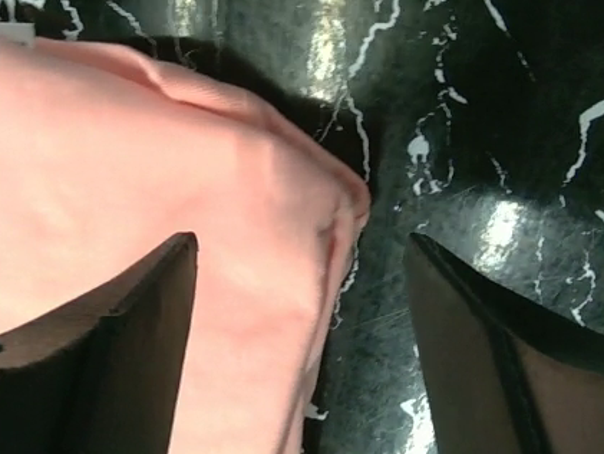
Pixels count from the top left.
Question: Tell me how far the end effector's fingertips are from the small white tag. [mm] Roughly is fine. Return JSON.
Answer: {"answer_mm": 134}

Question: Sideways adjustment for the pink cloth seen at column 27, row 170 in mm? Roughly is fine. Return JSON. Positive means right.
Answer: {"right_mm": -101}

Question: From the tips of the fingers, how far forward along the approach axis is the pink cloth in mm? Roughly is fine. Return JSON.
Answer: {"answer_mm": 54}

